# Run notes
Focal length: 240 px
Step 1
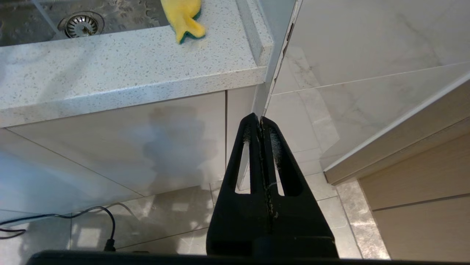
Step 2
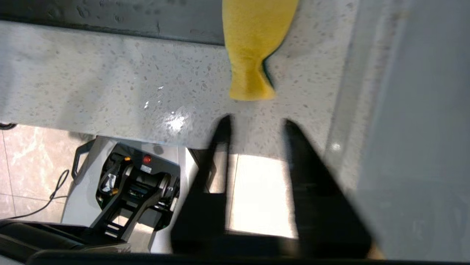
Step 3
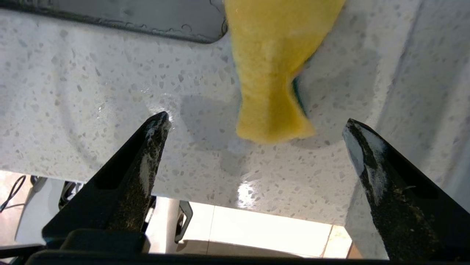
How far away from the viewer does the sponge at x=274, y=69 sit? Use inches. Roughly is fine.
Approximately 5 inches.

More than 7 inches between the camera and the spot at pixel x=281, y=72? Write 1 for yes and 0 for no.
0

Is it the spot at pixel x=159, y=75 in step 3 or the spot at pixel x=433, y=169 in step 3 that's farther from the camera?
That would be the spot at pixel x=159, y=75 in step 3.

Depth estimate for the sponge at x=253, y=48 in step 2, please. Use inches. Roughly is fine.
Around 8 inches.

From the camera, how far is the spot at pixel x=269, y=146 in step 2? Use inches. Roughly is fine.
That's 10 inches.

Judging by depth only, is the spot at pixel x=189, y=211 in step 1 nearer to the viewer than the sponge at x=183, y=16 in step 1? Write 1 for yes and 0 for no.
0

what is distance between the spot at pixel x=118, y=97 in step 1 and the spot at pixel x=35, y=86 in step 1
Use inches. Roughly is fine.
About 4 inches apart.

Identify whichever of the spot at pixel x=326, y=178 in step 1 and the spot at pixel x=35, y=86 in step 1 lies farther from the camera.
That would be the spot at pixel x=326, y=178 in step 1.

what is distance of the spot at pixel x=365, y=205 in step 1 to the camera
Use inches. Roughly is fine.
Approximately 42 inches.

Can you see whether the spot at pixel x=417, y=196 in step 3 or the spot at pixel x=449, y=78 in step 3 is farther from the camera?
The spot at pixel x=449, y=78 in step 3 is the more distant one.

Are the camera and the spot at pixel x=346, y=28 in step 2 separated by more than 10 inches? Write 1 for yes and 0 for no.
0

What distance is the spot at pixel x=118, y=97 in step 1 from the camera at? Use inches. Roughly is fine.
12 inches or so.

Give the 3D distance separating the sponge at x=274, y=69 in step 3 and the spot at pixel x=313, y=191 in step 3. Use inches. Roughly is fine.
The distance is about 4 inches.

